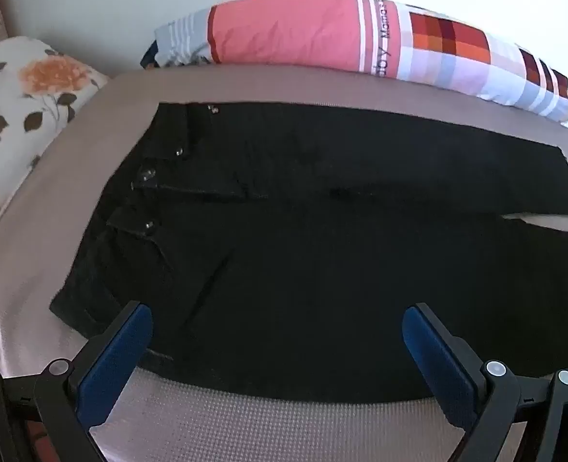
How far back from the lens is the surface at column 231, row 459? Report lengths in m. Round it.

Approximately 0.17 metres.

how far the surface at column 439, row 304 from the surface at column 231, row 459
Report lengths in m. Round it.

About 0.22 metres.

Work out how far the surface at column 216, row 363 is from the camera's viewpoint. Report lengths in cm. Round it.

21 centimetres or so.

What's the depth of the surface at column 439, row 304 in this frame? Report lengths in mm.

239 millimetres or so.

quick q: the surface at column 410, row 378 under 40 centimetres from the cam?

Yes.

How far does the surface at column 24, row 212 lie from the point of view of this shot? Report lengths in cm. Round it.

About 30 centimetres from the camera.

